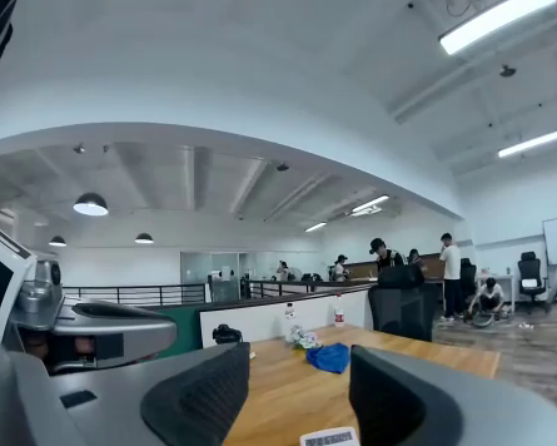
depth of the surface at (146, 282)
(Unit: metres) 4.58 meters
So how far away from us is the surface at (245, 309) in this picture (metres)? 0.96 meters
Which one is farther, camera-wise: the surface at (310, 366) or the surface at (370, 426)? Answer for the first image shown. the surface at (310, 366)
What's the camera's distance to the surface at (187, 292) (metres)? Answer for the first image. 4.91 meters
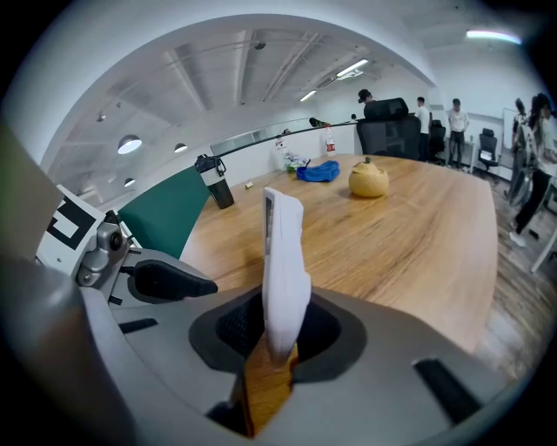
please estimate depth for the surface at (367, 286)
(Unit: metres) 0.12 meters
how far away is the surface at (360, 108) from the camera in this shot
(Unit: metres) 3.10 meters
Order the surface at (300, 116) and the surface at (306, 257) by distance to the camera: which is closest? the surface at (306, 257)
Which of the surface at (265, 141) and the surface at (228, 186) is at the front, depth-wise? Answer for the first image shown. the surface at (265, 141)
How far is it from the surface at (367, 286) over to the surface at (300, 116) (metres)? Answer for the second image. 6.47 meters
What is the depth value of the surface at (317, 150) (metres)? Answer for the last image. 0.89 meters
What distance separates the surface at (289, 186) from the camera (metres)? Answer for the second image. 0.49 meters
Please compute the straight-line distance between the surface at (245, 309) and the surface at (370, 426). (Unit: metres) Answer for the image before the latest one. 1.01 meters
